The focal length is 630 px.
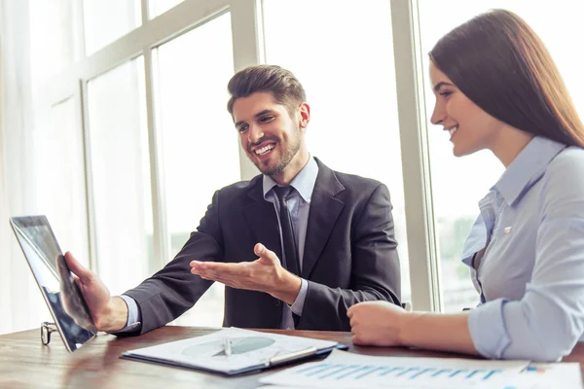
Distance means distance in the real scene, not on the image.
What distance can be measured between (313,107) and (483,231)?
45.0 inches

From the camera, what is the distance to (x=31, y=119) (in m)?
4.10

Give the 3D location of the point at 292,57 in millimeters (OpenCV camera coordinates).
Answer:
(2, -532, 2441)

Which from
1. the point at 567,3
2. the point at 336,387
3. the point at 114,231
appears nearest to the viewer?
the point at 336,387

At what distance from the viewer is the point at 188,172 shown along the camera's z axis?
303 cm

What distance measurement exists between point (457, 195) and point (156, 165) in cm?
169

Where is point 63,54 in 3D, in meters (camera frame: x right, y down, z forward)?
(-1.52, -0.93, 4.19)

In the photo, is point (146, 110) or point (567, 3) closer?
point (567, 3)

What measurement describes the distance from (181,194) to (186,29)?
30.9 inches

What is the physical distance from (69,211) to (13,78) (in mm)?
933

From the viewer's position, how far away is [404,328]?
1.06 meters

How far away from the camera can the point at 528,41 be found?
114 cm

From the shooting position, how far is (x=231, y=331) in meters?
1.31

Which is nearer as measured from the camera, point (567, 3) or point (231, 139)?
point (567, 3)

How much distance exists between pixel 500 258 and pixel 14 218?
3.17 ft

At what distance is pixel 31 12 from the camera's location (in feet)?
13.7

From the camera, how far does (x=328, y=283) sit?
180 cm

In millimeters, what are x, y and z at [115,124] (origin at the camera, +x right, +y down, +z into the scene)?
(-1011, -398, 3594)

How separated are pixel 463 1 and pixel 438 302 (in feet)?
2.98

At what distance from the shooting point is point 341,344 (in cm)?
113

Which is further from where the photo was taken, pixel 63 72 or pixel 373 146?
pixel 63 72

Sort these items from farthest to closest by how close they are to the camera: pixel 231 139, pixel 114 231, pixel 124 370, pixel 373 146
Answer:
pixel 114 231 > pixel 231 139 > pixel 373 146 > pixel 124 370

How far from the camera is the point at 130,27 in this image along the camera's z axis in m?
3.39
